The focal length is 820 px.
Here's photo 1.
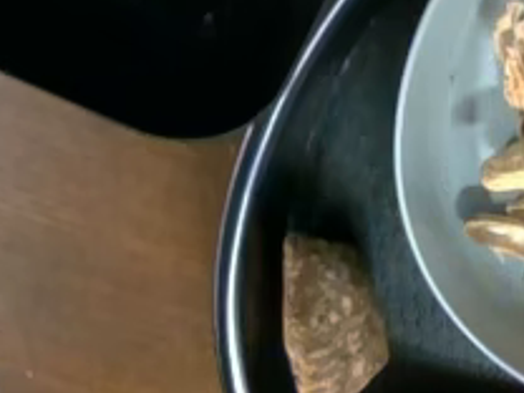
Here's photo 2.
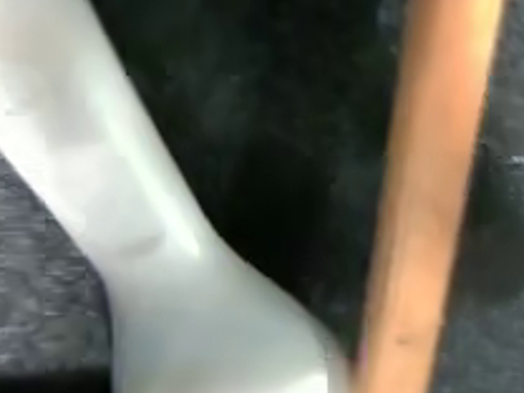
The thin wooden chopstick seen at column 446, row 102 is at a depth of 6.9 cm.
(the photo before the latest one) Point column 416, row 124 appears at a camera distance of 19.8 cm.
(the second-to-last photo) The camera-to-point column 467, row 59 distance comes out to 19.9 cm.
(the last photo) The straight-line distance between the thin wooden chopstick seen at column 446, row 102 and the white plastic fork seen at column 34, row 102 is 3.5 cm.
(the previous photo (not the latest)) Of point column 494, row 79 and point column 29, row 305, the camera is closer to point column 494, row 79.
